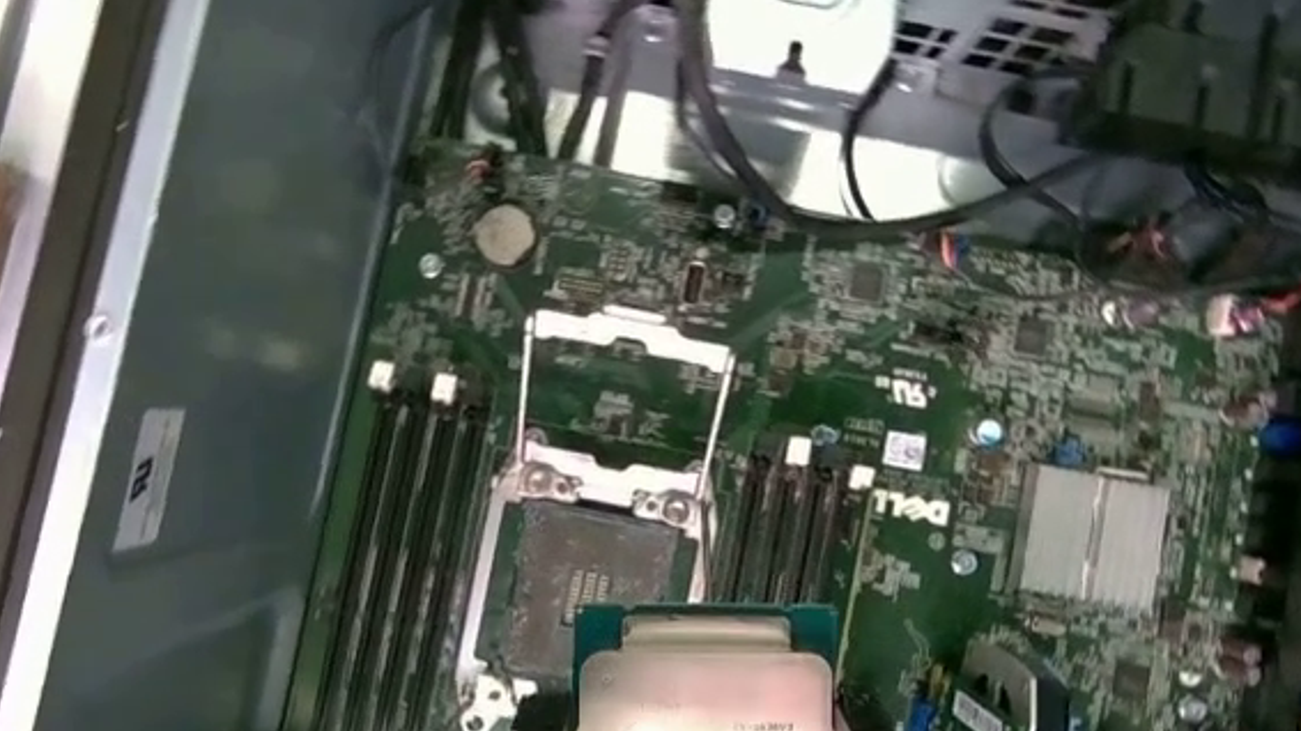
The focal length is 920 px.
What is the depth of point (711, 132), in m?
0.258
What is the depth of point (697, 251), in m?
0.300
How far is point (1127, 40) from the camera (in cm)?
24.2
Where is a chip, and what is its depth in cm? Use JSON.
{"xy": [580, 555], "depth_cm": 30.0}
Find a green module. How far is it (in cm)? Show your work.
Location: (633, 394)
Opposite edges: (337, 466), (1230, 615)
Apparent span = sqrt((1230 - 337)**2 + (615 - 466)**2) = 905 px
Actual span ~ 30.1 cm
Depth = focal length * actual span / apparent span = 920 * 30.1 / 905 = 30.6 cm
